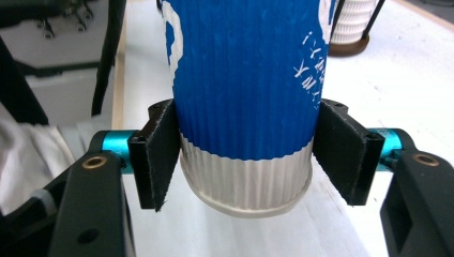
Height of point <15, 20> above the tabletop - 3.4 centimetres
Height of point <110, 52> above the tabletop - 0.0 centimetres
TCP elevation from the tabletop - 9.2 centimetres
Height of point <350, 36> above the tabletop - 2.2 centimetres
